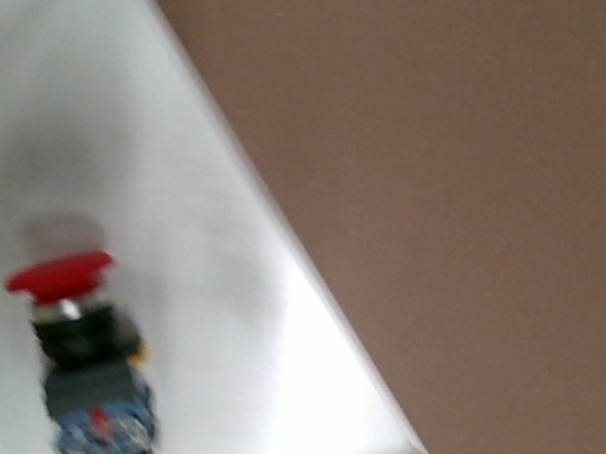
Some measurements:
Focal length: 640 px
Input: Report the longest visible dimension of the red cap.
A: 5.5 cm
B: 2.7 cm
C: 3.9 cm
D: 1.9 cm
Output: C
